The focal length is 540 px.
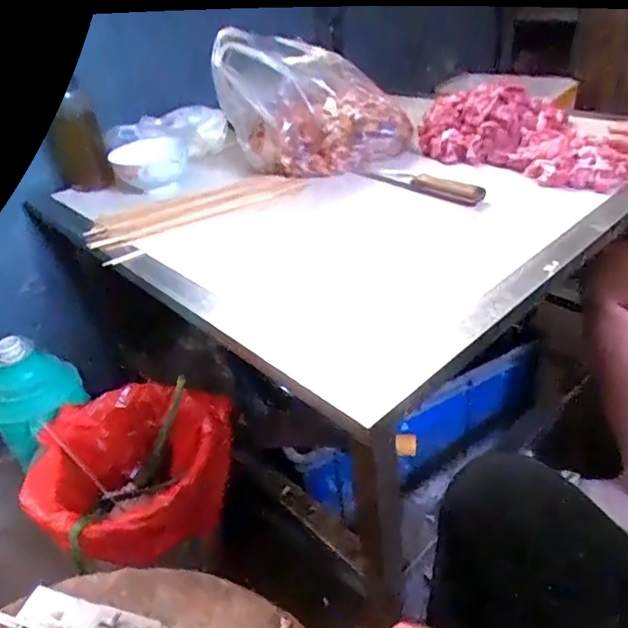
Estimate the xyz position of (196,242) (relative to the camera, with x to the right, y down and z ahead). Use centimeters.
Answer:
(-20.9, -12.7, 96.2)

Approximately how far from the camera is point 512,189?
83.7 centimetres

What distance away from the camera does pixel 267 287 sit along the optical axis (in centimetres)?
104.3

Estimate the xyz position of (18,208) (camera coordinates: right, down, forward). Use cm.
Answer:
(-54.8, -19.6, 100.9)

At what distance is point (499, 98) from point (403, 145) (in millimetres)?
161

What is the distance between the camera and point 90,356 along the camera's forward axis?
1.150 meters

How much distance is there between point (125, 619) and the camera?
0.482 m

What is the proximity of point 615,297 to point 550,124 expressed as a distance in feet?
0.971

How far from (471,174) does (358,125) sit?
0.198m

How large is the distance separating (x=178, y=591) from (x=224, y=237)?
0.591 meters

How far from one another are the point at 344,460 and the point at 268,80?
0.580 m

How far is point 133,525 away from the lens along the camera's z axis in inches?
26.92

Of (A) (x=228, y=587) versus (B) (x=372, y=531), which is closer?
(A) (x=228, y=587)

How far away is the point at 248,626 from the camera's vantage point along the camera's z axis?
50.4cm

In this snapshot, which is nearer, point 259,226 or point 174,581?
point 174,581

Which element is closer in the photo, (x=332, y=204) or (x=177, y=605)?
(x=177, y=605)

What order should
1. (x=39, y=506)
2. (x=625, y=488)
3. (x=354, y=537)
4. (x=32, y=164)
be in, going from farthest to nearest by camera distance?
(x=32, y=164), (x=625, y=488), (x=354, y=537), (x=39, y=506)

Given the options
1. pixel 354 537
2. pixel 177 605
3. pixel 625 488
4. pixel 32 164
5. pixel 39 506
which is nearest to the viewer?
pixel 177 605

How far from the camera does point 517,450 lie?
93.8cm

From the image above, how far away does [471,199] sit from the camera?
2.495 ft

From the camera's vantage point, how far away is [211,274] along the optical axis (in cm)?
101.8

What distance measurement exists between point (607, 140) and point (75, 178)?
873 mm

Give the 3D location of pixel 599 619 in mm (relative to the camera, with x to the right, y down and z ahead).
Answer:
(409, 437, 779)
